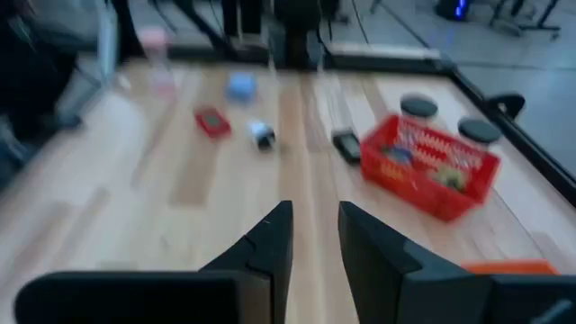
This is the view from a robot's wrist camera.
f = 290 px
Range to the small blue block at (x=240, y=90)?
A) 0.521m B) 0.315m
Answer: A
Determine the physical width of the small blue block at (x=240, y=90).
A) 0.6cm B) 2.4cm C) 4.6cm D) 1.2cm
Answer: C
